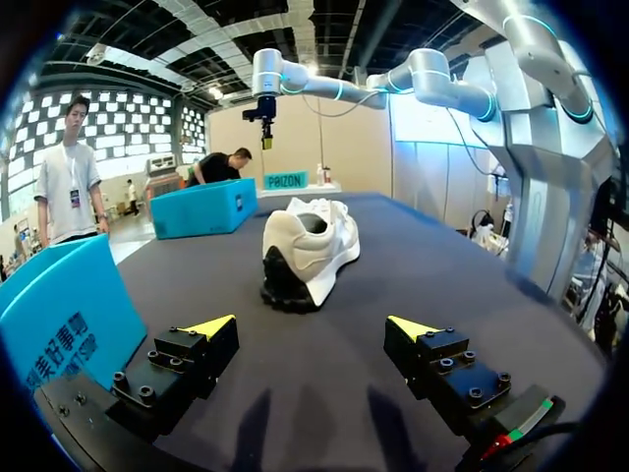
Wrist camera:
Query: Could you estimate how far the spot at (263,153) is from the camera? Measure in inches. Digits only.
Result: 95.9
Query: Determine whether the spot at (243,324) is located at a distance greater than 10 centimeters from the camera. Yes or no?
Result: Yes
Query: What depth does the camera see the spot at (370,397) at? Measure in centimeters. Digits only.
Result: 13.3
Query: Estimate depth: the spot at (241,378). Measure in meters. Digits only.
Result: 0.157
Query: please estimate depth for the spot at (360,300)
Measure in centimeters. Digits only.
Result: 26.6
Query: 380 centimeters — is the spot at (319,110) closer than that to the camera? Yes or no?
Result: Yes
